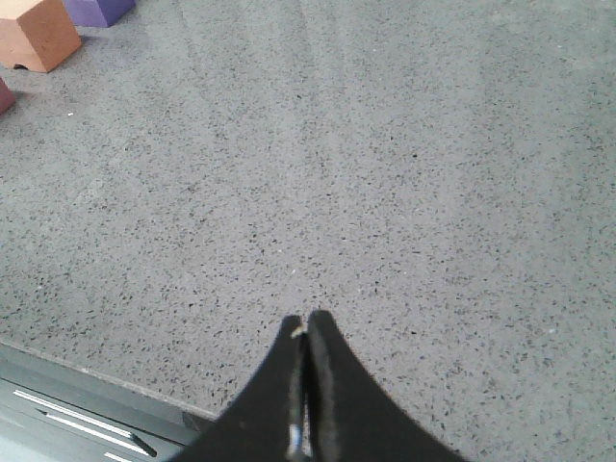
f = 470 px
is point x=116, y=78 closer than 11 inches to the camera No
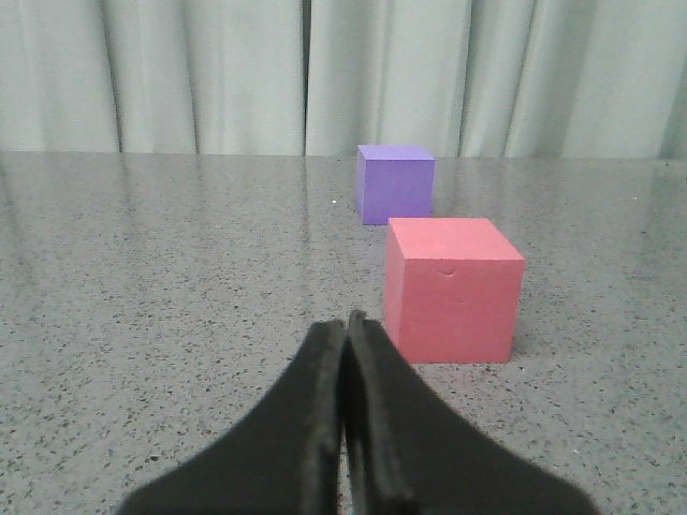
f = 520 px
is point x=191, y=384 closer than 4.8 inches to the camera No
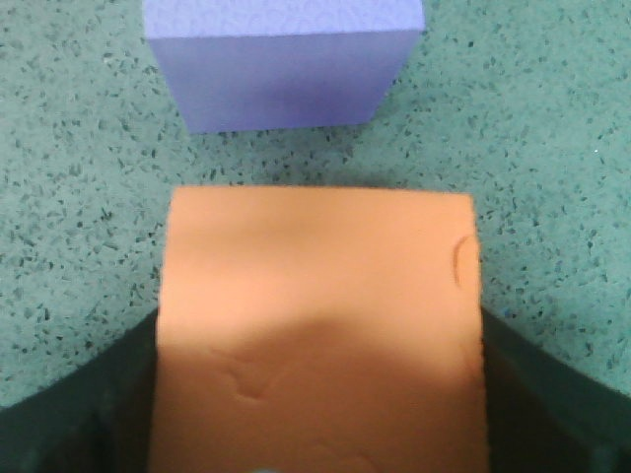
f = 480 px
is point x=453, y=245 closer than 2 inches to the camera No
